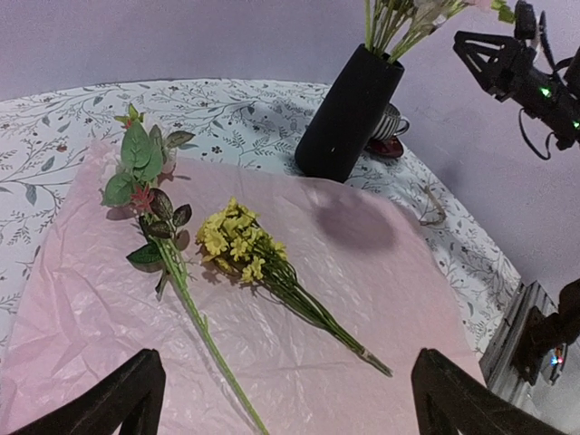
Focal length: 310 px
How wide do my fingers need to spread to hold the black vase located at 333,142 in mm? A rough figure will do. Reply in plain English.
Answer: The black vase located at 333,142 measures 82 mm across.
